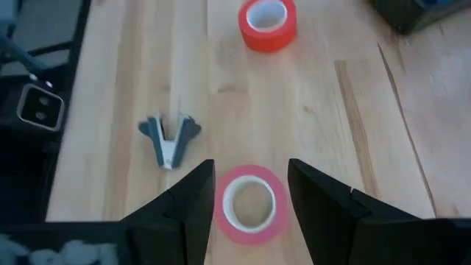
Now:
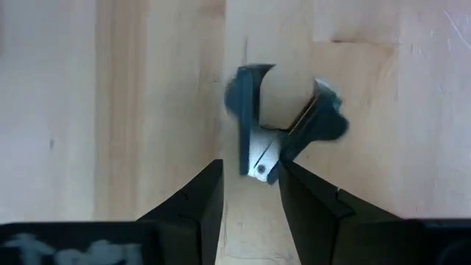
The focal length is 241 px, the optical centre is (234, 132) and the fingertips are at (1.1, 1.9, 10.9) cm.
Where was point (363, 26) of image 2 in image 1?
[232, 82]
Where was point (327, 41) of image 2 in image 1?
[216, 93]
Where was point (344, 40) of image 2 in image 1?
[223, 91]
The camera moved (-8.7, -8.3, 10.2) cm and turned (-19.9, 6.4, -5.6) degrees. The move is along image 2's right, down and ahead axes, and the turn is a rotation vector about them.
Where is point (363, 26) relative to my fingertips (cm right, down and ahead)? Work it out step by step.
Match in image 1: (232, 82)
Lens distortion: small
Without the rotation = (232, 82) rotated by (19.9, -6.4, 5.6) degrees = (213, -18)
Disparity in x = 213 - 363 = -150 px
Pixels from centre = 213 - 234 = -21 px
Depth = (focal length * move right - pixels from centre * move ahead) / disparity = (241 * (-8.7) - (-21) * 10.2) / (-150) = (-2096.7 - (-214.2)) / (-150) = -1882.5 / (-150) = 12.6 cm
Right of the camera = (x - centre x) * depth / focal length = (363 - 234) * 12.6 / 241 = 6.7 cm
Down from the camera = (y - centre y) * depth / focal length = (26 - 132) * 12.6 / 241 = -5.5 cm
Offset = (right, down, depth) - fingertips = (6.7, -5.5, 12.6) - (1.1, 1.9, 10.9) = (5.6, -7.4, 1.7) cm
Would closing now pinch that exact spot? no
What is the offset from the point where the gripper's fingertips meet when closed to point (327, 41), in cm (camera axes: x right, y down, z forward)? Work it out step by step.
Match in image 1: (216, 93)
Lens distortion: small
Without the rotation = (216, 93) rotated by (19.9, -6.4, 5.6) degrees = (193, -7)
Disparity in x = 193 - 327 = -134 px
Pixels from centre = 193 - 234 = -41 px
Depth = (focal length * move right - pixels from centre * move ahead) / disparity = (241 * (-8.7) - (-41) * 10.2) / (-134) = (-2096.7 - (-418.2)) / (-134) = -1678.5 / (-134) = 12.5 cm
Right of the camera = (x - centre x) * depth / focal length = (327 - 234) * 12.5 / 241 = 4.8 cm
Down from the camera = (y - centre y) * depth / focal length = (41 - 132) * 12.5 / 241 = -4.7 cm
Offset = (right, down, depth) - fingertips = (4.8, -4.7, 12.5) - (1.1, 1.9, 10.9) = (3.7, -6.6, 1.6) cm
Would closing now pinch that exact spot? no
